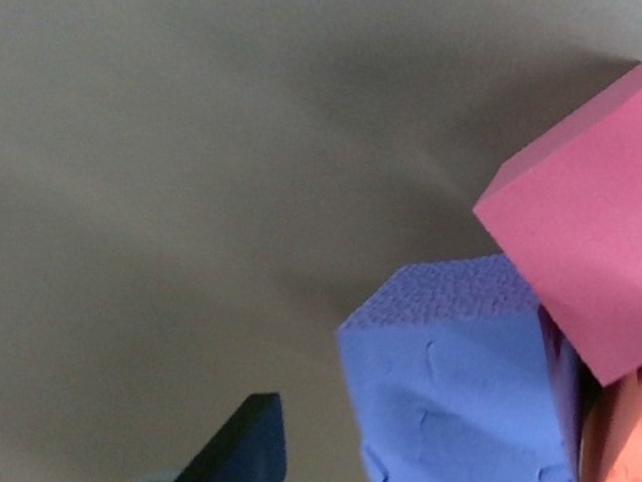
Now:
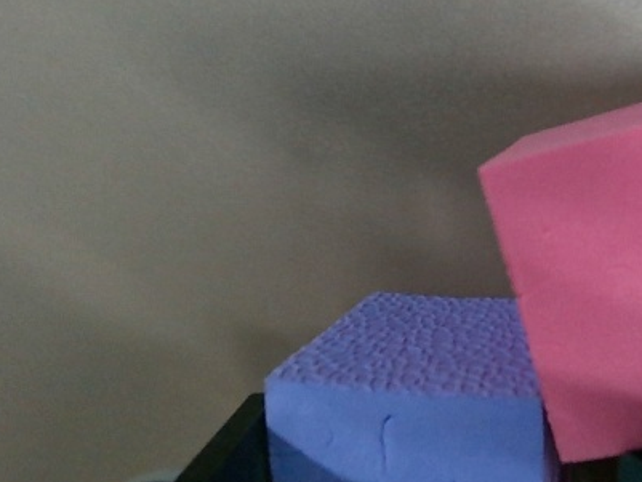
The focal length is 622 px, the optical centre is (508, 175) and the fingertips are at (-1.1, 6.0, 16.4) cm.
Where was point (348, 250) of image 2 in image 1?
[371, 205]
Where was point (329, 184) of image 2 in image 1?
[349, 146]
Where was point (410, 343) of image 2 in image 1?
[437, 293]
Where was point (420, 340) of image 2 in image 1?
[444, 290]
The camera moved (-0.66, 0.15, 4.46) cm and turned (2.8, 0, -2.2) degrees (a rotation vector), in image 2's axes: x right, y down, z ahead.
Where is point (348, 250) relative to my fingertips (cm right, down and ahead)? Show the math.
In image 1: (371, 205)
Lens distortion: small, but the parallax is too slight for a reliable depth
Depth by eye ≈ 18.2 cm
Right of the camera = (x - centre x) · depth / focal length = (348 - 508) · 18.2 / 622 = -4.7 cm
Down from the camera = (y - centre y) · depth / focal length = (250 - 175) · 18.2 / 622 = 2.2 cm
From the fingertips = (right, down, depth) - fingertips = (-4.7, 2.2, 18.2) - (-1.1, 6.0, 16.4) = (-3.6, -3.8, 1.8) cm
Between the fingers? no
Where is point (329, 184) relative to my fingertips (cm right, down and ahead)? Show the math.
In image 1: (349, 146)
Lens distortion: too large to triangulate
Depth by eye ≈ 18.0 cm
Right of the camera = (x - centre x) · depth / focal length = (329 - 508) · 18.0 / 622 = -5.2 cm
Down from the camera = (y - centre y) · depth / focal length = (184 - 175) · 18.0 / 622 = 0.3 cm
From the fingertips = (right, down, depth) - fingertips = (-5.2, 0.3, 18.0) - (-1.1, 6.0, 16.4) = (-4.1, -5.7, 1.6) cm
Between the fingers? no
